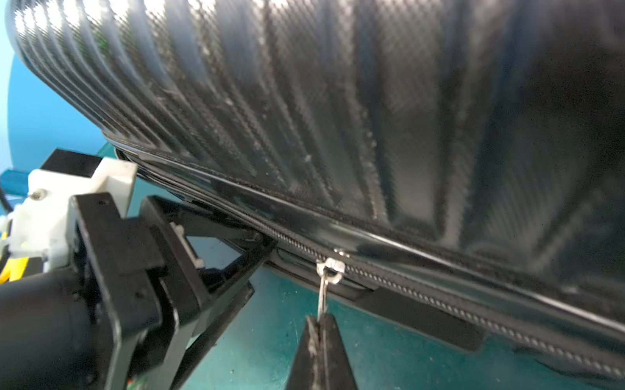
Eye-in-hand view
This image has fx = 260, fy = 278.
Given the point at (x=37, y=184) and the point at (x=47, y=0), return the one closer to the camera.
the point at (x=47, y=0)
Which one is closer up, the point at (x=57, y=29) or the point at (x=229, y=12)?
the point at (x=229, y=12)
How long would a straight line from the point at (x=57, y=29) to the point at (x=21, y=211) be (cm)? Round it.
8 cm
